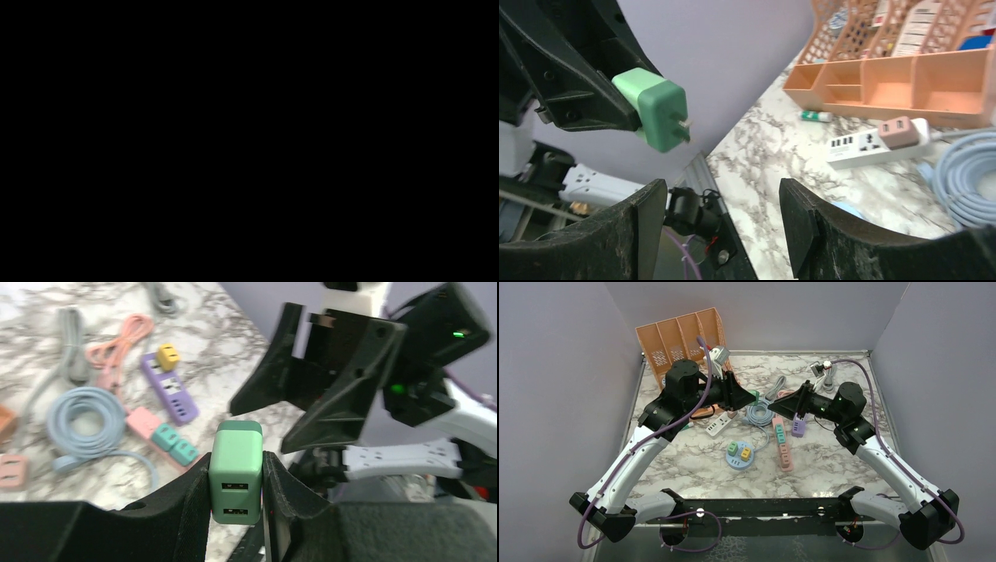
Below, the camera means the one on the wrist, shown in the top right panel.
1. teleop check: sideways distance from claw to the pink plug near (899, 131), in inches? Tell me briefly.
9.0 inches to the right, approximately.
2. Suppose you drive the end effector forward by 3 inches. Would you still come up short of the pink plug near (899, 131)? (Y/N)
Y
